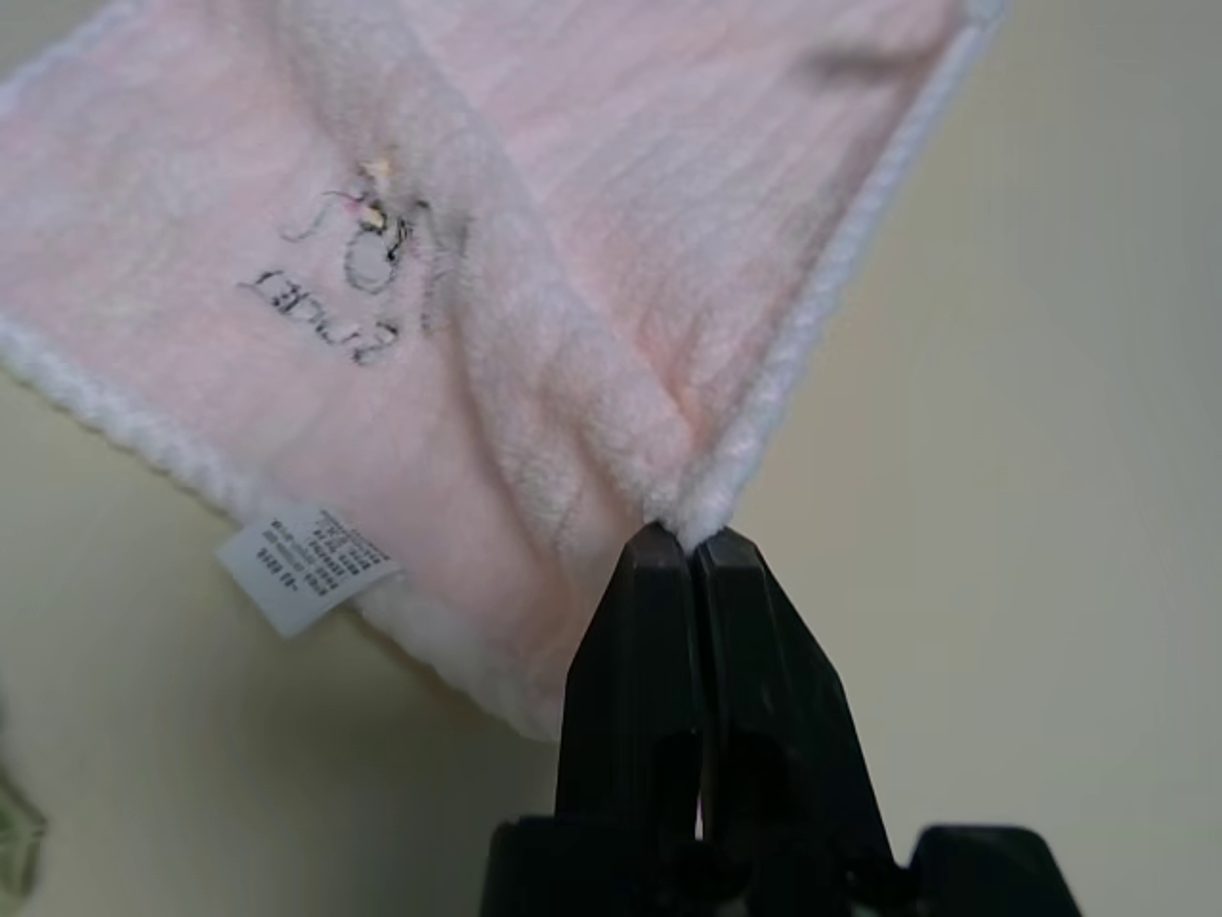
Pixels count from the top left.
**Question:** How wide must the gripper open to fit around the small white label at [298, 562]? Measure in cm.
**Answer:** 2.4 cm wide.

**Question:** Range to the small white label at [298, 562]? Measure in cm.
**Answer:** The depth is 15.7 cm.

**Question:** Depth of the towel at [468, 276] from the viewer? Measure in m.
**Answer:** Close to 0.176 m.

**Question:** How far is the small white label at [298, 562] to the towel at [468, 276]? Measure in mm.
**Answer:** Just about 74 mm.

